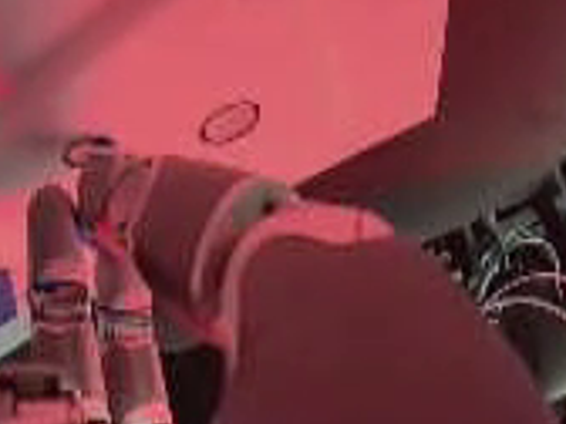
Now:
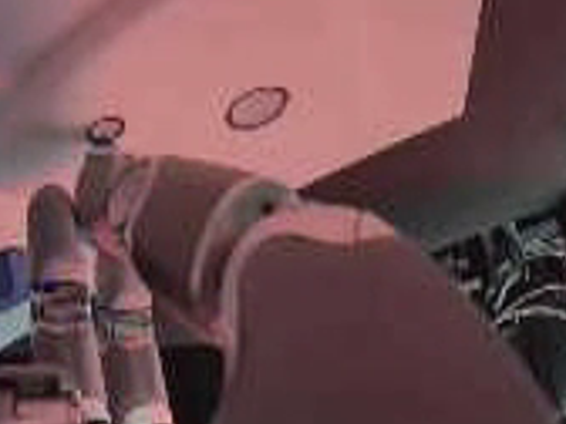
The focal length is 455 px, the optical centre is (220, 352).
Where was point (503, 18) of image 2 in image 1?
[471, 22]
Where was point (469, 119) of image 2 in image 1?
[442, 119]
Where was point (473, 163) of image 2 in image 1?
[448, 160]
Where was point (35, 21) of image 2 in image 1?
[10, 55]
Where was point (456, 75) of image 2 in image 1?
[426, 79]
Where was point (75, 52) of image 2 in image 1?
[50, 81]
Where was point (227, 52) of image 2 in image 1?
[198, 72]
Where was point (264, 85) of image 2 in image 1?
[236, 101]
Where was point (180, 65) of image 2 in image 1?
[153, 88]
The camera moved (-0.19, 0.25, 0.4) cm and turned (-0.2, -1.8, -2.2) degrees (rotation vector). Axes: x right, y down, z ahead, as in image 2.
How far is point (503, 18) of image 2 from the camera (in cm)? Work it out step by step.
Match in image 1: (471, 22)
Lens distortion: too large to triangulate
Depth ≈ 13.3 cm
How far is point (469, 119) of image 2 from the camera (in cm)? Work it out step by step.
Match in image 1: (442, 119)
Lens distortion: too large to triangulate
Depth ≈ 21.2 cm
